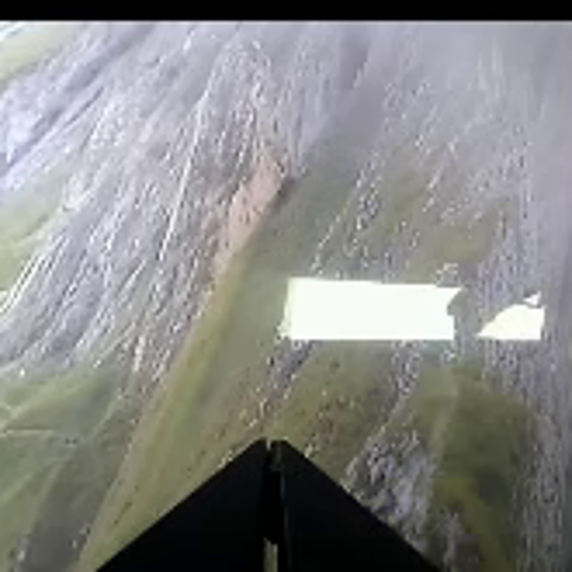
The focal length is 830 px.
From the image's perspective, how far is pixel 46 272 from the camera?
310 mm

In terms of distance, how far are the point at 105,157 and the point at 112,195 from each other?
1.5 cm

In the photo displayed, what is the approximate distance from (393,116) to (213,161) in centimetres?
8.5

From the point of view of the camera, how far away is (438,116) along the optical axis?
0.374m

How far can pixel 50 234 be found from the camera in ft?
1.053

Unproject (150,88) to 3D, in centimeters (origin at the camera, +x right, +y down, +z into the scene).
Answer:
(-5.4, -7.9, 33.8)

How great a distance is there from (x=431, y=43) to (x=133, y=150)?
0.156m

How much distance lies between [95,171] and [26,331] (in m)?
0.076

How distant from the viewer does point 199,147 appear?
348 mm

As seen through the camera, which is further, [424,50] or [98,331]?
[424,50]

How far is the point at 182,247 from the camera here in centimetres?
31.6

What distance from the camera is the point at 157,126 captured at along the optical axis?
1.115ft

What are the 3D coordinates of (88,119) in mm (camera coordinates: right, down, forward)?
(-77, -65, 326)

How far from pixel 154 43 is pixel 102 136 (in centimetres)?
4.4

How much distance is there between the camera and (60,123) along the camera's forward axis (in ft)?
1.056

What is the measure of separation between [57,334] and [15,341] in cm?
1.4

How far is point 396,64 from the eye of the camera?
1.279 ft

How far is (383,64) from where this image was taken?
0.388 metres

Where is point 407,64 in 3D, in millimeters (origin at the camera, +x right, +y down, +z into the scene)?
(56, -102, 391)
